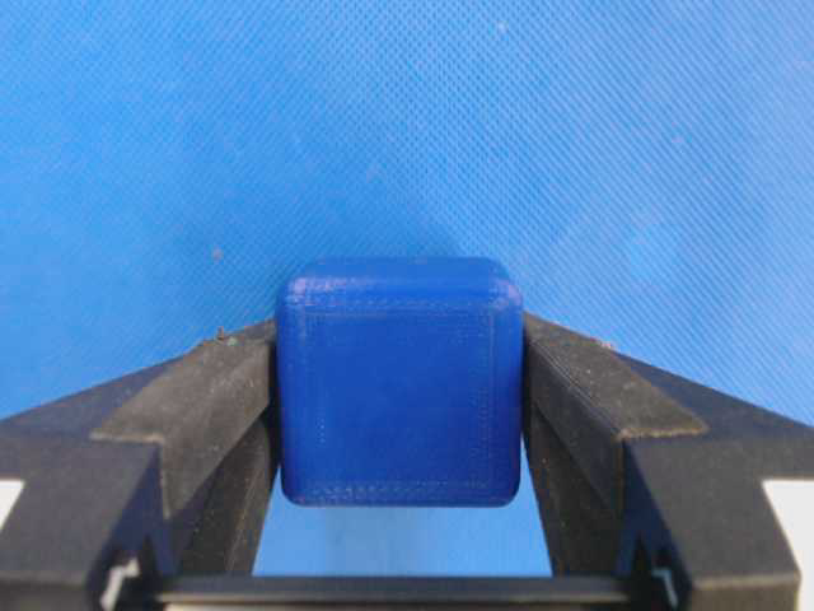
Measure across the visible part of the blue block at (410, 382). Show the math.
Actual span ≈ 4.0 cm
Opposite edges: (277, 382), (522, 382)
Span in pixels = 522 − 277 = 245 px
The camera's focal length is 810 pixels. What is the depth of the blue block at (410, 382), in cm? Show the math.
Depth = focal length × actual span ÷ span in pixels = 810 × 4.0 ÷ 245 = 13.2 cm
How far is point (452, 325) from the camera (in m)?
0.129
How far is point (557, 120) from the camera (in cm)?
16.3
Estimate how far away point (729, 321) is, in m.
0.172
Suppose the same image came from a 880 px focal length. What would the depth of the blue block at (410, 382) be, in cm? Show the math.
Depth = focal length × actual span ÷ span in pixels = 880 × 4.0 ÷ 245 = 14.4 cm
